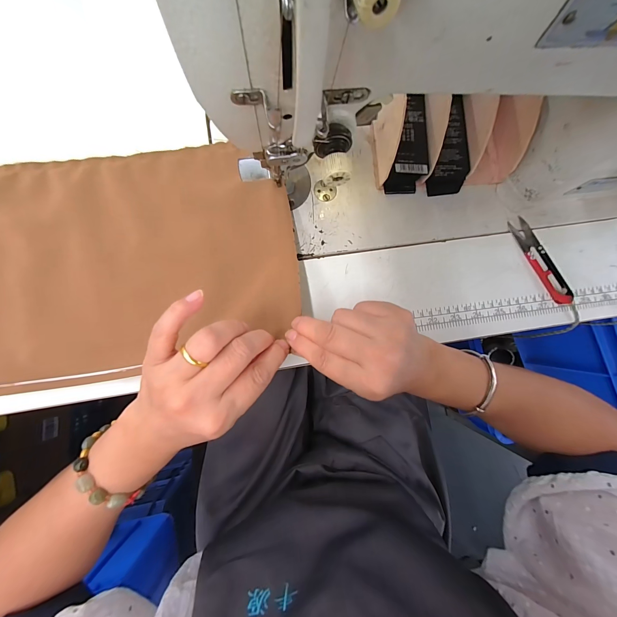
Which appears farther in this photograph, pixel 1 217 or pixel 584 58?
pixel 1 217

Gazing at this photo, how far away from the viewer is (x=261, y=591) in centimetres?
22.0

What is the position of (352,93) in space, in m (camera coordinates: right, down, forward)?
(0.025, -0.119, 0.151)

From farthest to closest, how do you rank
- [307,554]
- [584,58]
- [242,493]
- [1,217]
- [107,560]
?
[107,560], [242,493], [1,217], [307,554], [584,58]

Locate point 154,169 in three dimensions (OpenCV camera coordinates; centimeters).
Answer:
(-16.4, -14.8, 29.0)

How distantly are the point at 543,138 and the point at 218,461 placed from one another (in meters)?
0.516

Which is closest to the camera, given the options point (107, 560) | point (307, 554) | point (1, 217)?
point (307, 554)

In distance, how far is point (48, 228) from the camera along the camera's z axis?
277 mm

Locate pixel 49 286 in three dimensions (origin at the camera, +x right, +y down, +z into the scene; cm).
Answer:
(-26.2, -2.2, 27.7)

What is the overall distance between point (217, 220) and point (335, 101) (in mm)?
175

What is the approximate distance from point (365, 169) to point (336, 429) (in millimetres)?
365

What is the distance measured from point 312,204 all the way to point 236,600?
35.8cm

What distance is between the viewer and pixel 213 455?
36.3 centimetres

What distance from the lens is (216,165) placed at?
0.296 meters

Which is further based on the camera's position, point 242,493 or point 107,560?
point 107,560

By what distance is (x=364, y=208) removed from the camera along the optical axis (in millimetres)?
302

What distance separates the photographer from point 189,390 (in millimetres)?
178

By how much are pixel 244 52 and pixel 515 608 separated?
1.260ft

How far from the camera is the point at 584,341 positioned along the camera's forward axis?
43.5cm

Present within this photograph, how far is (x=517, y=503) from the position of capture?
0.254 m

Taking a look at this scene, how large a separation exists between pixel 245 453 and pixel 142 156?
375mm

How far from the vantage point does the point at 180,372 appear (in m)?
0.180

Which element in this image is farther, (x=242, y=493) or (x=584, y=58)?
(x=242, y=493)
